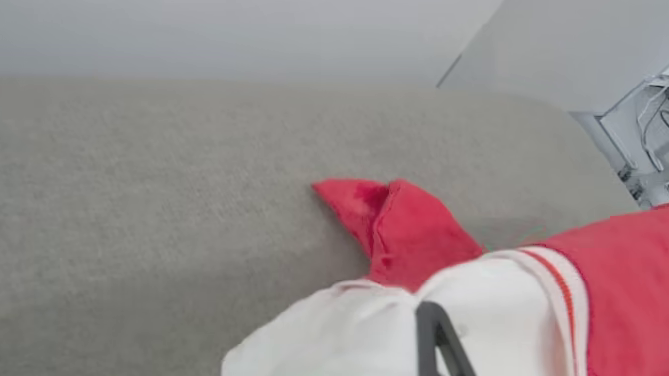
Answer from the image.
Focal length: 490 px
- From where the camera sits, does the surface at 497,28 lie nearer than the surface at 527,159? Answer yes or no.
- no
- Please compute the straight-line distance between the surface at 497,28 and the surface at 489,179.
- about 29.5 centimetres
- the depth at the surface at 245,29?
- about 49.3 centimetres
